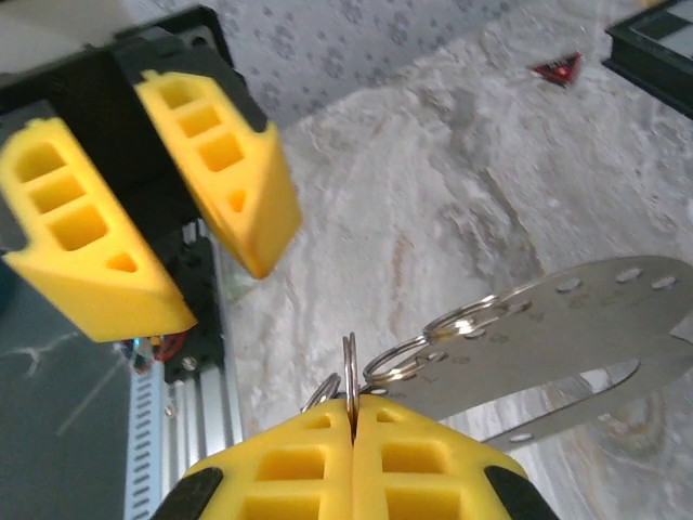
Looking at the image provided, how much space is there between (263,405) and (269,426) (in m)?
0.021

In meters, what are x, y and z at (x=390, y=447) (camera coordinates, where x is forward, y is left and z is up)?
(0.071, -0.007, -0.032)

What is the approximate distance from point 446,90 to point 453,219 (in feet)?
0.769

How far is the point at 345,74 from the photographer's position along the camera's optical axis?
27.35 inches

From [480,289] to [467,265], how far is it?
0.030 m

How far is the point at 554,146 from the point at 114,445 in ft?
1.866

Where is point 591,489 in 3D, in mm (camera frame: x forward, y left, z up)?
(280, -163, -153)

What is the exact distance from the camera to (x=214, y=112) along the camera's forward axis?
115 millimetres

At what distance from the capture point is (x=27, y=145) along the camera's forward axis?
104mm

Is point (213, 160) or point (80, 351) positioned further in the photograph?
point (80, 351)

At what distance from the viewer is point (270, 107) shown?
696 mm

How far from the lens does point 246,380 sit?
42.6 centimetres

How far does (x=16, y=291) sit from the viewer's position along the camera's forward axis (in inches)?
26.25

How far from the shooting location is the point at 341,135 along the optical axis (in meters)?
0.609

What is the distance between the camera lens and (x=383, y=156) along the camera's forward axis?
0.550 meters

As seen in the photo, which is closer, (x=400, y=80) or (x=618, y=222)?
(x=618, y=222)
